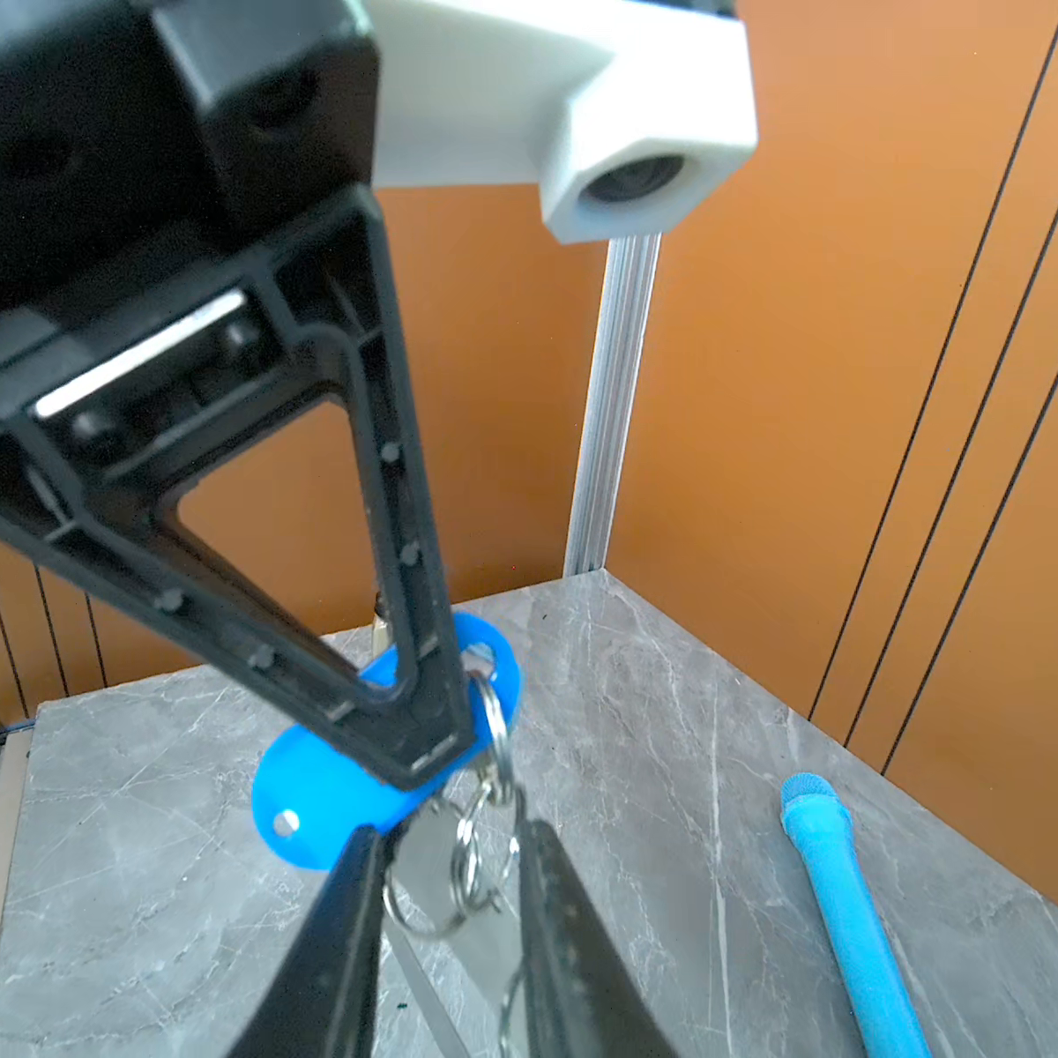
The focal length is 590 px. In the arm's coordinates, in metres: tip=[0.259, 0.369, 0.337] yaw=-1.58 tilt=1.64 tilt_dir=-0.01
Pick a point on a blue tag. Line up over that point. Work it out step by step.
Blue tag: at (314, 791)
Where the gripper would land: below the picture
Gap right in the picture ≈ -0.021 m
Gap up in the picture ≈ 0.005 m
Picture right, in the arm's axes = (cos(yaw), sin(yaw)) = (cos(-1.58), sin(-1.58)) = (-0.009, -1.000)
Picture up, in the arm's axes = (-sin(yaw), cos(yaw)) = (1.000, -0.009)
Move = gap right × picture right + gap up × picture up = -0.021 × (-0.009, -1.000) + 0.005 × (1.000, -0.009) = (0.005, 0.021) m
Goal = tip + move = (0.259, 0.369) + (0.005, 0.021) = (0.264, 0.390) m
Length of the move = √(0.005² + 0.021²) = 0.022 m
Lined up before the move (within 0.02 m)? 0.022 ≥ 0.02, so no
